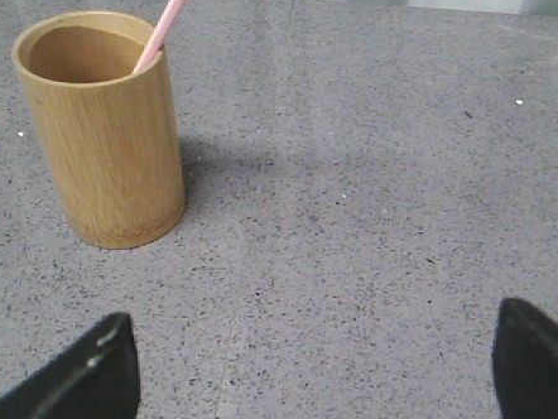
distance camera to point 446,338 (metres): 0.371
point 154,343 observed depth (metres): 0.366
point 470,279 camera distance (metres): 0.402
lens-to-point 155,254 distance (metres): 0.412
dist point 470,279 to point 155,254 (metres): 0.205
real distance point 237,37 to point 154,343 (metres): 0.345
